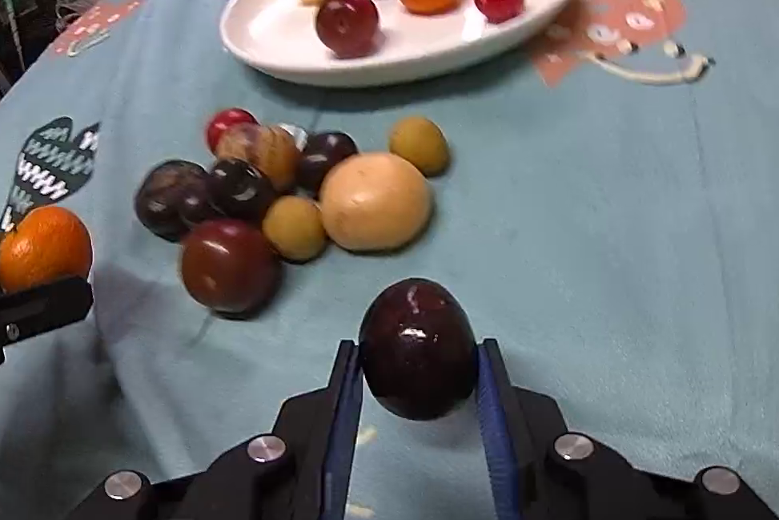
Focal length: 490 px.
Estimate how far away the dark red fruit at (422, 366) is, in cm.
12.2
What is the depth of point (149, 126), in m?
0.306
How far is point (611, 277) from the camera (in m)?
0.177
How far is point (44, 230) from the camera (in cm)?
14.6
